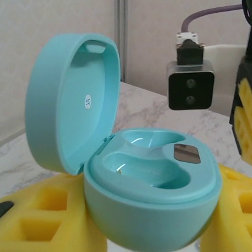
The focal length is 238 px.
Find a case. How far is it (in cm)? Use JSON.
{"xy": [152, 194], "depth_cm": 5.4}
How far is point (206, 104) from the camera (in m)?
0.224
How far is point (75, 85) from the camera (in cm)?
7.6
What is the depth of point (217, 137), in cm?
62.5
